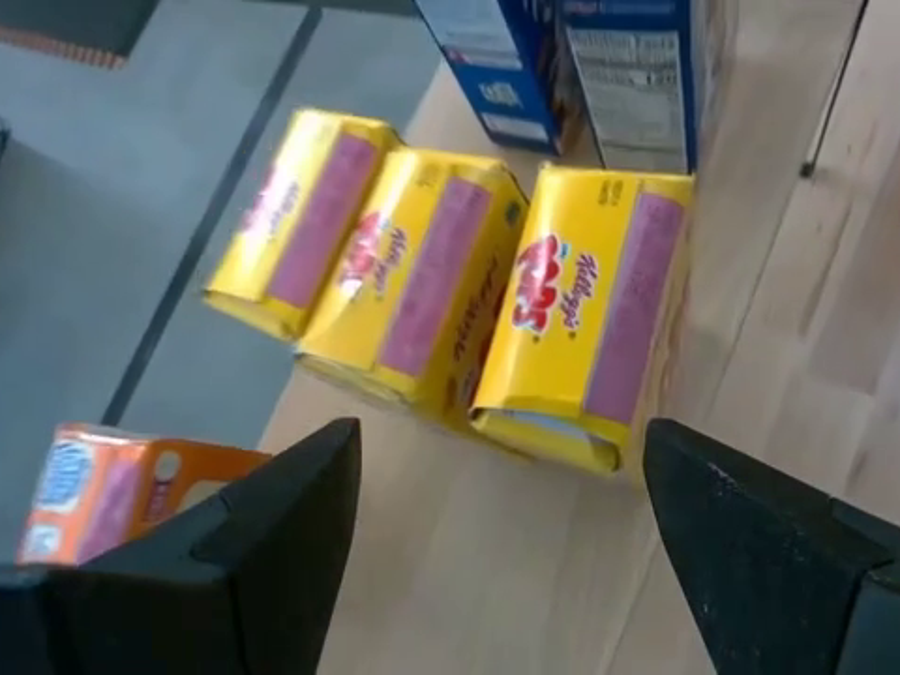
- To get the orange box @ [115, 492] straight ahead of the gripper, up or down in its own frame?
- Move the gripper down.
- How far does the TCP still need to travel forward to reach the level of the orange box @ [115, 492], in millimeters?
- The orange box @ [115, 492] is 62 mm ahead.
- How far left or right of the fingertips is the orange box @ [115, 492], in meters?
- My estimate is 0.116 m to the left.
